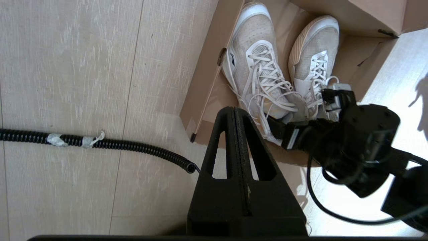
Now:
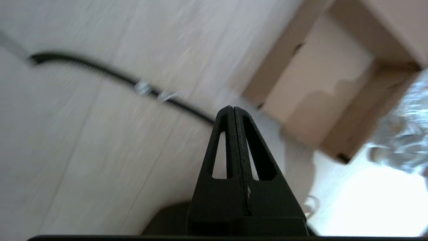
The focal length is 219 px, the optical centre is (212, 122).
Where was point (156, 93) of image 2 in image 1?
[79, 139]
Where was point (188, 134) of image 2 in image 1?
[137, 170]
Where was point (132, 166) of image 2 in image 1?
[87, 219]
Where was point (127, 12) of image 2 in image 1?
out of view
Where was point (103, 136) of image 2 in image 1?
[38, 200]
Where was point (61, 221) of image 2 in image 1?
out of view
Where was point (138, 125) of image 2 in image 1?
[75, 178]
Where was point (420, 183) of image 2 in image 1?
[415, 142]
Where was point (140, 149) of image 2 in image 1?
[88, 200]
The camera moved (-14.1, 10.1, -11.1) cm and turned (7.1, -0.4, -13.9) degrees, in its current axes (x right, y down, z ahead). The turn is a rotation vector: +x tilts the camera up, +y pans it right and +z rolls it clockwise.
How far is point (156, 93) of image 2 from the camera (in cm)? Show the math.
In image 1: (79, 139)
Lens distortion: small
With the camera's turn undone = (79, 139) rotated by (-7.1, 0.4, 13.9) degrees = (77, 134)
Disparity in x = 77 - 156 = -79 px
Pixels from centre = 77 - 212 = -135 px
Depth = (focal length * move right - pixels from centre * move ahead) / disparity = (219 * (-14.1) - (-135) * (-11.1)) / (-79) = (-3087.9 - 1498.5) / (-79) = -4586.4 / (-79) = 58.1 cm
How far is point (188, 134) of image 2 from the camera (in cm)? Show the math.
In image 1: (137, 170)
Lens distortion: small
With the camera's turn undone = (137, 170) rotated by (-7.1, 0.4, 13.9) degrees = (124, 179)
Disparity in x = 124 - 188 = -64 px
Pixels from centre = 124 - 212 = -88 px
Depth = (focal length * move right - pixels from centre * move ahead) / disparity = (219 * (-14.1) - (-88) * (-11.1)) / (-64) = (-3087.9 - 976.8) / (-64) = -4064.7 / (-64) = 63.5 cm
